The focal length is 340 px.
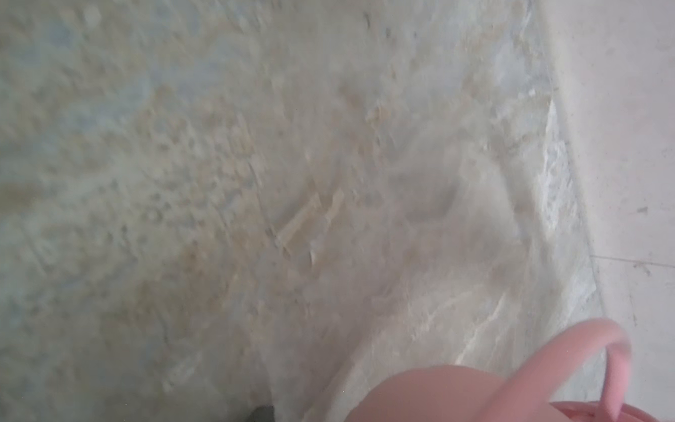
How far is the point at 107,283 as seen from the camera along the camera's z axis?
73mm

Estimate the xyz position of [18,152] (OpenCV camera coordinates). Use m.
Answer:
(-0.058, -0.010, 0.064)

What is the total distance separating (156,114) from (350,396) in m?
0.098

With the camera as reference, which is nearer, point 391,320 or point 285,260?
point 285,260

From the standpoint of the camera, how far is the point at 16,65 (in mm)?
64

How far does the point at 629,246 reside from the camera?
9.98 inches

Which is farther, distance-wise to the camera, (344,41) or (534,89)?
(534,89)

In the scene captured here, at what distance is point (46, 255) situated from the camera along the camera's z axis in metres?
0.067

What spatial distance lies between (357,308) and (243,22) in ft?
0.276

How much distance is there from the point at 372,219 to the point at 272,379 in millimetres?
55

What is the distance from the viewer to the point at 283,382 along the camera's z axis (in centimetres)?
9.8

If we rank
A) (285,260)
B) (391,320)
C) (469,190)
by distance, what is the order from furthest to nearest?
(469,190), (391,320), (285,260)

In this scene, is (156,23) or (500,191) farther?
(500,191)

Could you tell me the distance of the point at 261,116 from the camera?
0.294 ft

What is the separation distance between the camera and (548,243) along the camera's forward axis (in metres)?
0.191

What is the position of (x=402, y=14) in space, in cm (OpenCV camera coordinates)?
(2.2, -6.1, 11.5)

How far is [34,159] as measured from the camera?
6.5cm

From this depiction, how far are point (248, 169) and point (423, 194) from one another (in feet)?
0.224

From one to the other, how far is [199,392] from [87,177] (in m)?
0.054

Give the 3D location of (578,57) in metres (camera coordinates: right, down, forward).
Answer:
(0.141, -0.083, 0.198)

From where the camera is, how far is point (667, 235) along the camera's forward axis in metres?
0.230

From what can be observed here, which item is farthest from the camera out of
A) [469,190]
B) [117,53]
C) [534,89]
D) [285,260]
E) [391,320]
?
[534,89]

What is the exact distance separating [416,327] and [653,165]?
19.8 centimetres
